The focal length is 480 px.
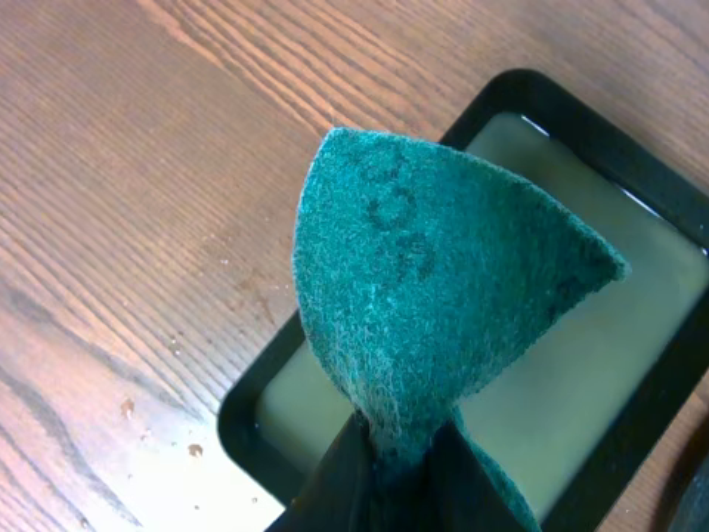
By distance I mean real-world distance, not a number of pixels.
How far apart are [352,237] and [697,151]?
0.307m

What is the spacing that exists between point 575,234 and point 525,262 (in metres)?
0.010

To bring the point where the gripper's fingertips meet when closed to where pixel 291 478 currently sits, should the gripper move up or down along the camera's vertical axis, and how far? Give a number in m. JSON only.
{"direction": "down", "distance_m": 0.088}

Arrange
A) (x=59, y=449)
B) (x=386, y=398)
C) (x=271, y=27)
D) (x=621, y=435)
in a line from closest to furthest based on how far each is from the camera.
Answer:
1. (x=386, y=398)
2. (x=621, y=435)
3. (x=59, y=449)
4. (x=271, y=27)

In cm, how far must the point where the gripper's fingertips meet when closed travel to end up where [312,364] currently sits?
19.8

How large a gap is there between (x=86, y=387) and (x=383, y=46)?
0.283 m

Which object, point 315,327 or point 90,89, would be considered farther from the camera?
point 90,89

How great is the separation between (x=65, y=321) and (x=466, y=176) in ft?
0.978

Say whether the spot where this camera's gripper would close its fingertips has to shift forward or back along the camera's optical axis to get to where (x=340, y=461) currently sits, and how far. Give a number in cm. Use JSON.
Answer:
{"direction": "back", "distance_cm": 2.4}

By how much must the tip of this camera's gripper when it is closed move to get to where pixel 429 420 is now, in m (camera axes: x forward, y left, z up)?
(-0.016, -0.004, 0.008)

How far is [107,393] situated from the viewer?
298 mm

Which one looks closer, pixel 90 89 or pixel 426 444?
pixel 426 444

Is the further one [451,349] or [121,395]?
[121,395]

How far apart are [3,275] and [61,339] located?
5.6 cm

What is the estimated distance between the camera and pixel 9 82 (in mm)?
337

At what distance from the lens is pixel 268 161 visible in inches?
12.29

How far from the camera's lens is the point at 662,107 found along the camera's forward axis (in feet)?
0.967

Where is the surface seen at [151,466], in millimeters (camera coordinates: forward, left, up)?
(289, 117, -116)

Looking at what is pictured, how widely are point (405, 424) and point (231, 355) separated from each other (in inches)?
9.17

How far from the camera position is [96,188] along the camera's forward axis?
31.9cm

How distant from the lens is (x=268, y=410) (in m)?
0.287

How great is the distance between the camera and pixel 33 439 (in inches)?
11.72

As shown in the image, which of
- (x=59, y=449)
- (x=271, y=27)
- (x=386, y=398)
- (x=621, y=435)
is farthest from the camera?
(x=271, y=27)

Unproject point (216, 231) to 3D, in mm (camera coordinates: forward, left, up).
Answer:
(308, 85, 22)

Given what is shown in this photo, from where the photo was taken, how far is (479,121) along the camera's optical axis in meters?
0.300

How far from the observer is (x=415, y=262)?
0.270 feet

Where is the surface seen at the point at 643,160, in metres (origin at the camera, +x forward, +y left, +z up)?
(0.281, -0.179, 0.066)
